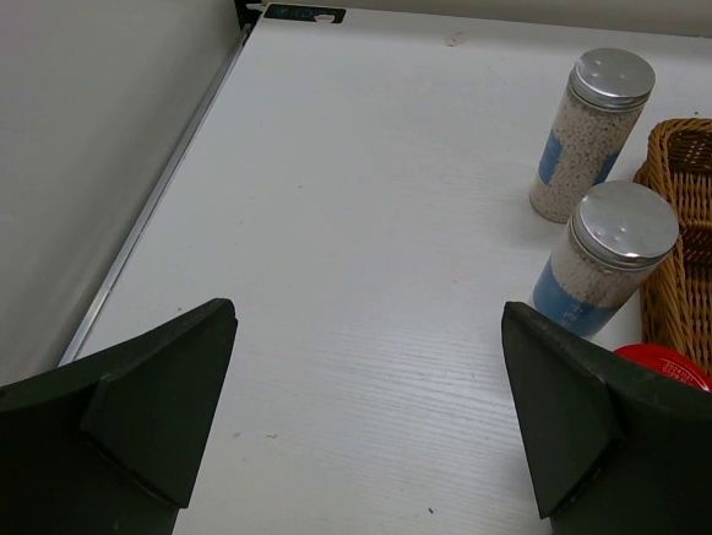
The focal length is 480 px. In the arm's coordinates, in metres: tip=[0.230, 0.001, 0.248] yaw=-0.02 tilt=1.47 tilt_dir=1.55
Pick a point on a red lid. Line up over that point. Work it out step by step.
Red lid: pixel (657, 357)
Spot straight below the gripper: (376, 461)
Gap right in the picture: about 0.148 m
Gap up in the picture: about 0.025 m
Picture right, in the arm's axes = (cos(yaw), sin(yaw)) = (cos(-0.02), sin(-0.02)) = (1.000, -0.020)
Picture up, in the arm's axes = (-sin(yaw), cos(yaw)) = (0.020, 1.000)
Move = gap right * picture right + gap up * picture up = 0.148 * (1.000, -0.020) + 0.025 * (0.020, 1.000) = (0.148, 0.022) m
Target = tip + move = (0.230, 0.001) + (0.148, 0.022) = (0.378, 0.023) m
Distance to move = sqrt(0.148^2 + 0.022^2) = 0.150 m
Lined up already (within 0.02 m)? 0.150 >= 0.02, so no
